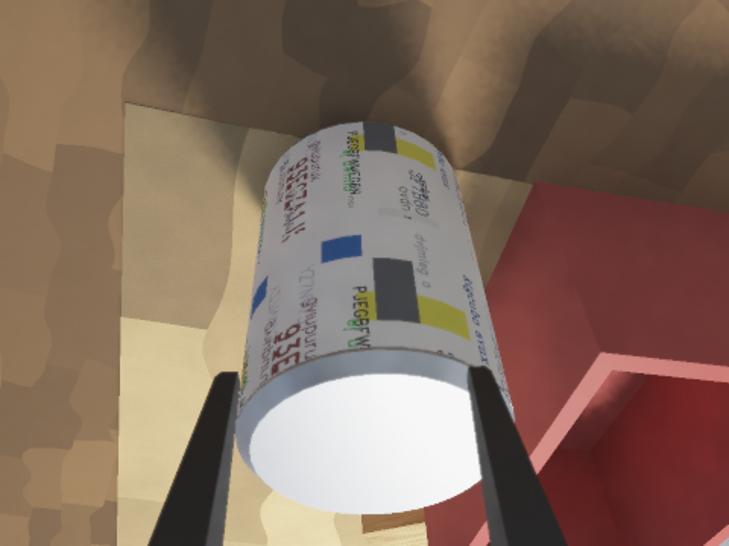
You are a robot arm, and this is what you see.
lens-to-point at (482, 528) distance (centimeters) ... 26
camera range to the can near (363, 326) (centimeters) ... 16
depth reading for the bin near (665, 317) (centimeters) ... 21
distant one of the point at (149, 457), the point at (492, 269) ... point at (149, 457)
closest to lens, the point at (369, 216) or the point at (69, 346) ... point at (369, 216)
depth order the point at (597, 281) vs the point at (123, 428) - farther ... point at (123, 428)
